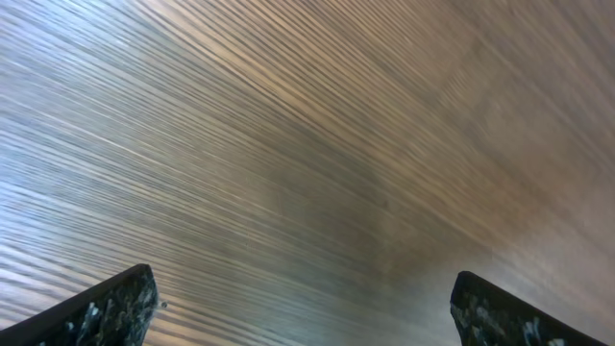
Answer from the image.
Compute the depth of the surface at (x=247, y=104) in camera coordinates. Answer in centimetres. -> Around 16.0 cm.
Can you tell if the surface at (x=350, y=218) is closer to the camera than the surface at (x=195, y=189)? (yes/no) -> No.
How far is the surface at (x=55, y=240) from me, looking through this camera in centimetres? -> Around 14.9 cm.
